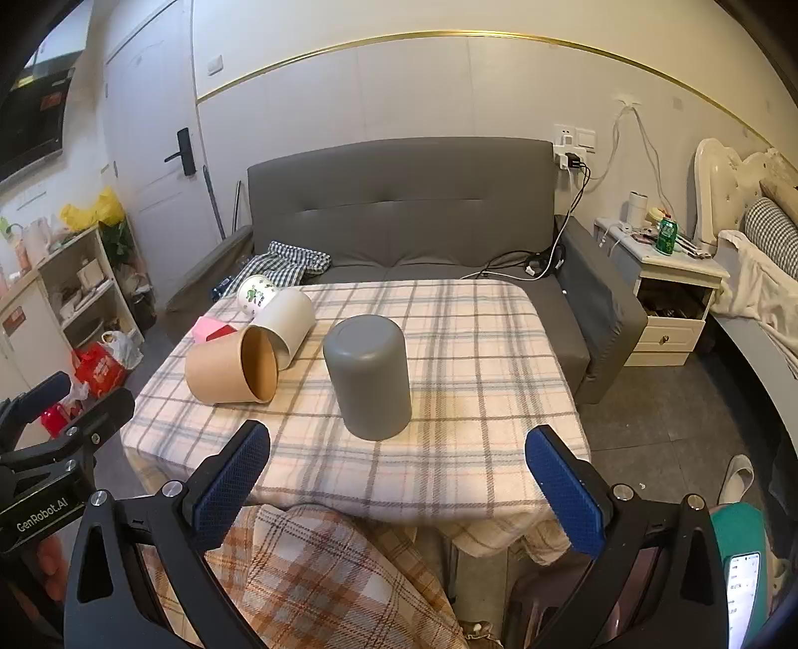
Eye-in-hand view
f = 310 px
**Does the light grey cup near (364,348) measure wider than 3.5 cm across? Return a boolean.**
true

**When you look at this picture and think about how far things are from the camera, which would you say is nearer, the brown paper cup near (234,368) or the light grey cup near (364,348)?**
The closer one is the light grey cup.

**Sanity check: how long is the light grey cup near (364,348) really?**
Approximately 11.6 cm.

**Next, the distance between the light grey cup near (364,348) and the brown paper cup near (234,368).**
Somewhere around 15.0 cm.

